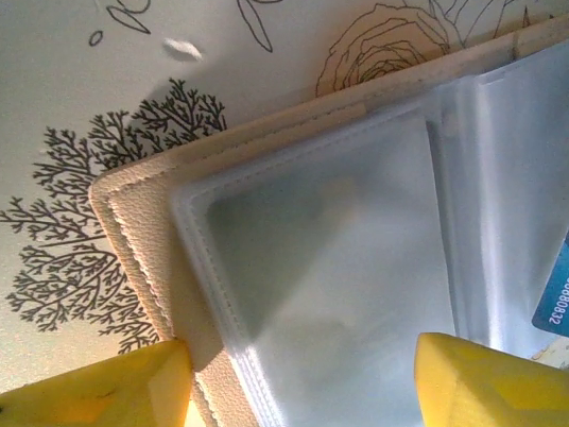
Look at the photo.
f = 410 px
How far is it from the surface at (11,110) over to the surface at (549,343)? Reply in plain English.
Straight-line distance, the surface at (11,110) to the surface at (549,343): 16.3 centimeters.
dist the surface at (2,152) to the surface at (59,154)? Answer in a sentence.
The distance of the surface at (2,152) from the surface at (59,154) is about 0.9 centimeters.
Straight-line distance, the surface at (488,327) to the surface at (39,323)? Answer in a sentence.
The estimated distance from the surface at (39,323) to the surface at (488,327) is 11.6 centimeters.
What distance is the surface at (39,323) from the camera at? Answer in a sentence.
Measured from the camera, the surface at (39,323) is 8.5 centimeters away.
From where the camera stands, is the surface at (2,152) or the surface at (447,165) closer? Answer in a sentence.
Of the surface at (2,152) and the surface at (447,165), the one in front from the camera's view is the surface at (2,152).
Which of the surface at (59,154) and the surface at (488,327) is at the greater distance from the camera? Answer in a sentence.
Between the surface at (59,154) and the surface at (488,327), the greater distance from the camera belongs to the surface at (488,327).
